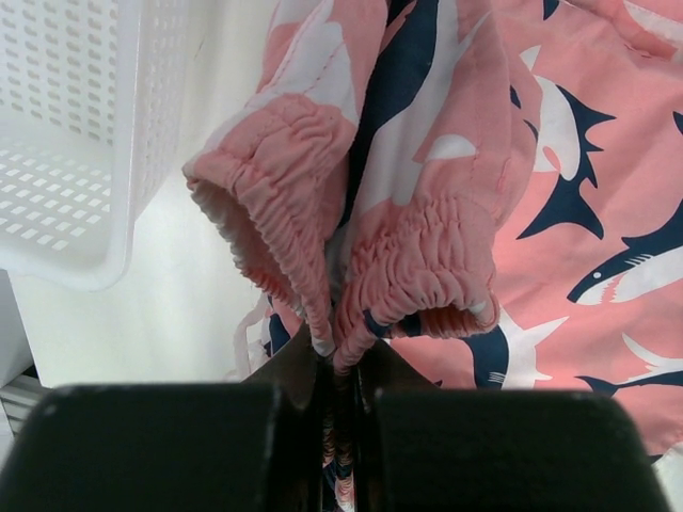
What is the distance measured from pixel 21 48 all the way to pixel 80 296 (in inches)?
7.71

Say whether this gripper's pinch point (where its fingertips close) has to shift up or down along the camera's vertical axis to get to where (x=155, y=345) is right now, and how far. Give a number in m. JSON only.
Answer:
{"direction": "down", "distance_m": 0.060}

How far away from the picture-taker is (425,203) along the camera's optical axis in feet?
0.320

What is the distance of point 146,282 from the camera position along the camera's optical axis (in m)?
0.350

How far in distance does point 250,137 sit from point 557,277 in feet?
0.741

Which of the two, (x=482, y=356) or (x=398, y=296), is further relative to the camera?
(x=482, y=356)

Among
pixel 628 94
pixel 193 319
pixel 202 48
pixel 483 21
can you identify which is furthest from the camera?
pixel 193 319

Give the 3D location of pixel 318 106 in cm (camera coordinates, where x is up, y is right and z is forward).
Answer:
(3.5, -0.7, 9.7)

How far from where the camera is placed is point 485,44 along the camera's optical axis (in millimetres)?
117

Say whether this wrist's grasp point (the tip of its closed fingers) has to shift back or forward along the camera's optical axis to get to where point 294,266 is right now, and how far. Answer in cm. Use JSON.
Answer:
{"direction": "back", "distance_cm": 5.6}

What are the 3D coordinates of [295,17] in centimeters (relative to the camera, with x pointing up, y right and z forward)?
(6.1, -1.4, 10.6)

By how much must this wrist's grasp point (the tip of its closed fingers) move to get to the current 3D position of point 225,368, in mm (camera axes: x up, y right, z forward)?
(-81, -110, 231)

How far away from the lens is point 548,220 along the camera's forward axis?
24.3 centimetres

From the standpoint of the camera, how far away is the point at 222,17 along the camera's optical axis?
0.839 ft

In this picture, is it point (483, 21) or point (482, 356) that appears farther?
point (482, 356)

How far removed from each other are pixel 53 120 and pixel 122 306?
157 millimetres

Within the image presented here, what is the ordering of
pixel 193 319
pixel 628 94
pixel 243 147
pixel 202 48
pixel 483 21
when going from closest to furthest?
pixel 243 147 → pixel 483 21 → pixel 628 94 → pixel 202 48 → pixel 193 319

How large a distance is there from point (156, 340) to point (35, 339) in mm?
138

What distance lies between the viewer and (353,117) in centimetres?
10.2

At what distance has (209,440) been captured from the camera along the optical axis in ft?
0.109

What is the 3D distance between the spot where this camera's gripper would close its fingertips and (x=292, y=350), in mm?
52

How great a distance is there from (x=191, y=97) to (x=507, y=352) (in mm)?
274

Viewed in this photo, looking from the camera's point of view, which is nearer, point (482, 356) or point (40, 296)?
point (482, 356)

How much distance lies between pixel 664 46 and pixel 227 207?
0.744 feet

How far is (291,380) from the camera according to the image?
0.267ft

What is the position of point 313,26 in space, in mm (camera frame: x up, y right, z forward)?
(56, -9, 101)

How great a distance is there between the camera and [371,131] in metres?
0.112
